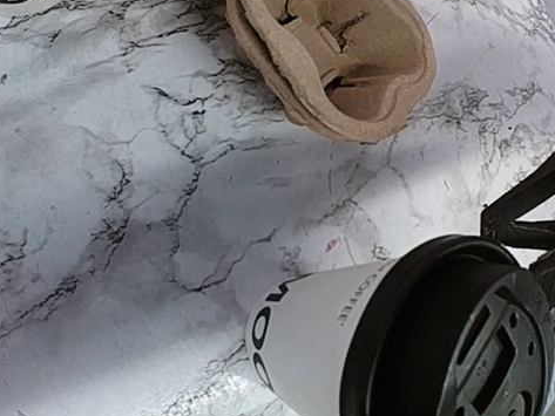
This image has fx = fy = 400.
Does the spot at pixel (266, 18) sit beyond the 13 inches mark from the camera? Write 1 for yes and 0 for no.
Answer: 0
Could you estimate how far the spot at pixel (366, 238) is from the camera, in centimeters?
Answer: About 22.9 centimeters.
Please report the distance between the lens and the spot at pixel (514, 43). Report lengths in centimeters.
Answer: 36.7 centimeters from the camera.
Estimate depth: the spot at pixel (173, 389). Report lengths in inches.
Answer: 6.6 inches.
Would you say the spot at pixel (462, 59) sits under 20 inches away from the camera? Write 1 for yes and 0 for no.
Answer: 1
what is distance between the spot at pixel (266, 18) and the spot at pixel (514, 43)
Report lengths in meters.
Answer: The distance is about 0.362 meters.
